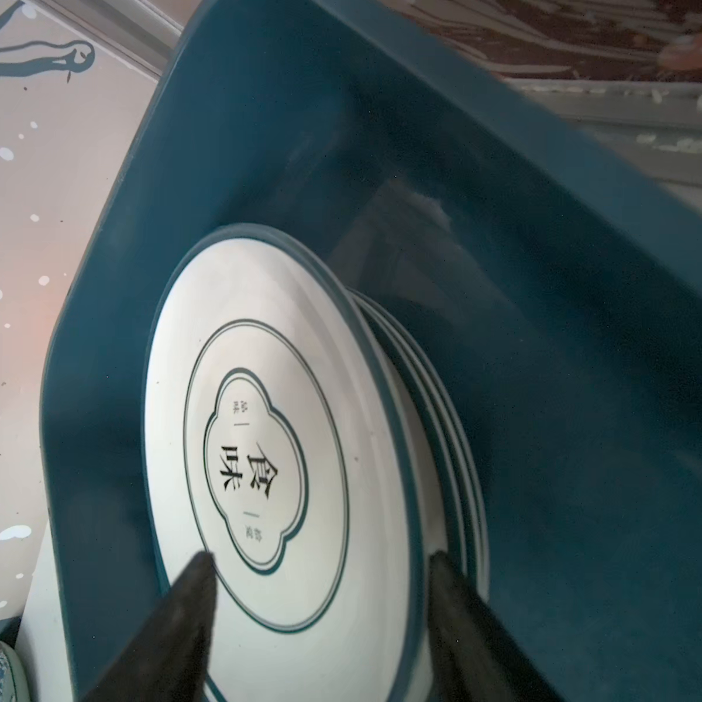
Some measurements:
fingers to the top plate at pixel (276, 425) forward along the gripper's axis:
0.063 meters.
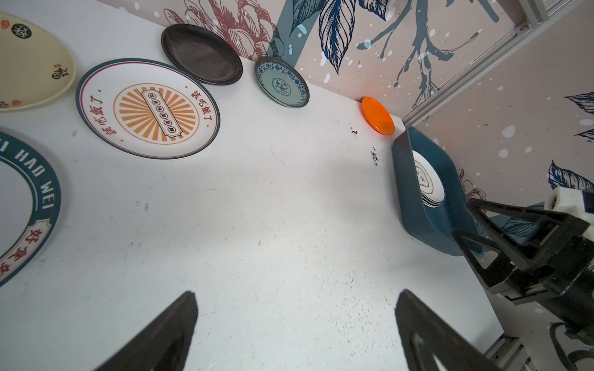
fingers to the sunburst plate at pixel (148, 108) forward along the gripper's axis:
0.274 meters.
